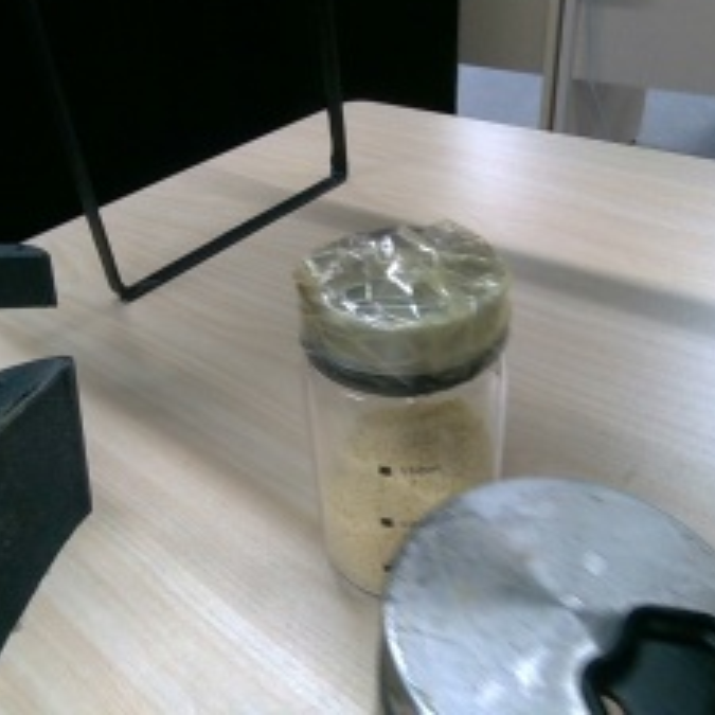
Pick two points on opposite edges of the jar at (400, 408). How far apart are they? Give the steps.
Real size ≈ 5.4 cm
Edge pixels: (311, 416), (504, 400)
Size in the image = √((504 − 311)² + (416 − 400)²) = 194 px
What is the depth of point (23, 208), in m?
1.127
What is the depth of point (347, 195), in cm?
49.0
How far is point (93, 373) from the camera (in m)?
0.340
